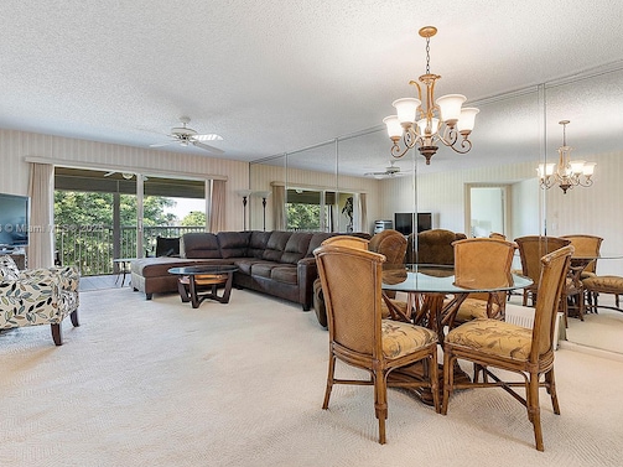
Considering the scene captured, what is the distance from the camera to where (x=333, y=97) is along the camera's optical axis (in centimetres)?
378

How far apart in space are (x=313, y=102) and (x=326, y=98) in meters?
0.19

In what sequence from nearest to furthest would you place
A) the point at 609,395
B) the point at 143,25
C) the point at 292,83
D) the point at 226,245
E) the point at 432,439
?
1. the point at 432,439
2. the point at 609,395
3. the point at 143,25
4. the point at 292,83
5. the point at 226,245

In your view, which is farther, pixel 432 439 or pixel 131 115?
pixel 131 115

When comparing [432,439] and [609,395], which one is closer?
[432,439]

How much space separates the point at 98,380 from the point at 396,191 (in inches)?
158

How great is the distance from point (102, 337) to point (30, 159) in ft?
12.3

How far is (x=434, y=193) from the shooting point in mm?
4437

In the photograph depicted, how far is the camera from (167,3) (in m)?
2.23

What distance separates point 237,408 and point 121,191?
6.46 metres

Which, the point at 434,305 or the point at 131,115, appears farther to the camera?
the point at 131,115

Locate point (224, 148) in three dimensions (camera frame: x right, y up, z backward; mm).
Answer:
(-1520, 1533, -6489)

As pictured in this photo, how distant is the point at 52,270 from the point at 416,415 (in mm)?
3443

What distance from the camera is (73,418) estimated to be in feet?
6.73

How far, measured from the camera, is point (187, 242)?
642cm

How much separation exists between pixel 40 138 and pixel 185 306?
363cm

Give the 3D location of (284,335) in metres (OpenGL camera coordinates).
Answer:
(-0.25, -0.97, -3.44)

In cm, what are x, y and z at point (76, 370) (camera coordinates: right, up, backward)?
(-167, -98, -272)

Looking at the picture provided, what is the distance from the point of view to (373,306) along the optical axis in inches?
68.4

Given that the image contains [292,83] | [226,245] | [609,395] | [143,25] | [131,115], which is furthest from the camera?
[226,245]

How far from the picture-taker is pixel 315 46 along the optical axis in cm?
266

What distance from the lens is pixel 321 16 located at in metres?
2.26

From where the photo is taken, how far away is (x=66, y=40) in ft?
9.11
